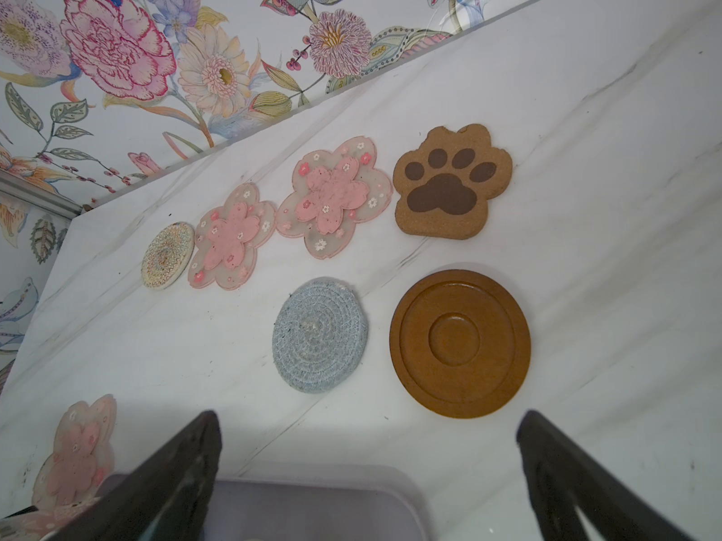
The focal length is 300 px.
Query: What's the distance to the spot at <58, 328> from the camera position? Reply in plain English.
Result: From where the picture was taken, the spot at <58, 328> is about 53.9 centimeters away.
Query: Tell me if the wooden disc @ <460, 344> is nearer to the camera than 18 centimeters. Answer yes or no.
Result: No.
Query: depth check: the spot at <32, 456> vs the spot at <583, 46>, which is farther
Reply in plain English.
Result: Checking the spot at <32, 456> against the spot at <583, 46>, the farther from the camera turns out to be the spot at <32, 456>.
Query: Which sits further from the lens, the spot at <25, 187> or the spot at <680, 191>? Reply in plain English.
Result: From the camera's viewpoint, the farther of the spot at <680, 191> and the spot at <25, 187> is the spot at <25, 187>.
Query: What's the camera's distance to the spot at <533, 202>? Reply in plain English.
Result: Seen from the camera, the spot at <533, 202> lies at a depth of 26.1 centimeters.
